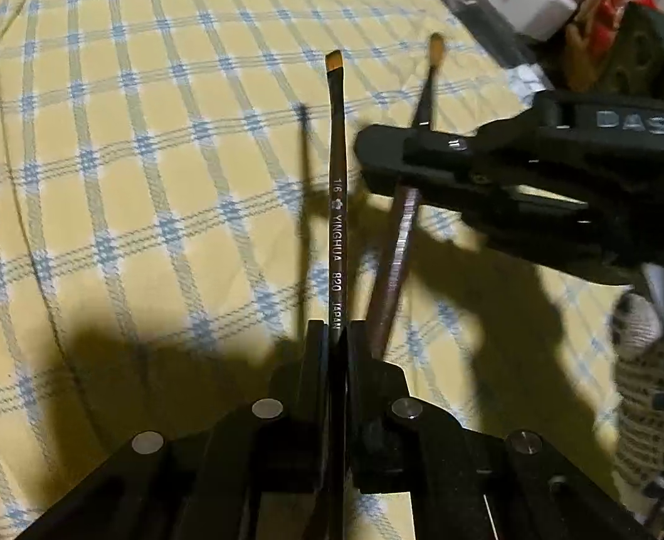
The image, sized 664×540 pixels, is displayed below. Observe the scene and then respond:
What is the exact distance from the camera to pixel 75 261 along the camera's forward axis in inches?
4.83

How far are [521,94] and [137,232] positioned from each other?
0.316 m

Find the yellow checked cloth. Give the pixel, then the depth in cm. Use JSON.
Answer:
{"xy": [150, 142], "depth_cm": 14.9}

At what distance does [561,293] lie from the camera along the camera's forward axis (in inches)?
8.33

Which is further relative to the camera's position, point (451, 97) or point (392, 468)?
point (451, 97)

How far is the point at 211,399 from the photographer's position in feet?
0.412

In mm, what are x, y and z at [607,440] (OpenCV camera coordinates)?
(179, 115, 190)

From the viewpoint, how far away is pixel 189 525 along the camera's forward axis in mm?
48

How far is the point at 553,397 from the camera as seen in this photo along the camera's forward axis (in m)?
0.183

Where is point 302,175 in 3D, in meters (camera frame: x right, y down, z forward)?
(-0.013, -0.042, 0.172)

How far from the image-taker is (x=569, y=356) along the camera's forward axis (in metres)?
0.197

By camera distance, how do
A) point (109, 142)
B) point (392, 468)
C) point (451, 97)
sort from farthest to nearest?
point (451, 97) > point (109, 142) > point (392, 468)

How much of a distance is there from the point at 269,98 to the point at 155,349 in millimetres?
131

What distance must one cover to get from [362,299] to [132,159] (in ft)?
0.377

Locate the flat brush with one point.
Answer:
(409, 211)

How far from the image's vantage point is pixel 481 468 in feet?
0.207

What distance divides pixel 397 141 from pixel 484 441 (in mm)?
119

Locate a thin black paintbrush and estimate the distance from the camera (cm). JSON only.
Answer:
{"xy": [337, 206], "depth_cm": 12.4}

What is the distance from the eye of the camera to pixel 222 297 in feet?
0.458

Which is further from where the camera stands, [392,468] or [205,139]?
[205,139]
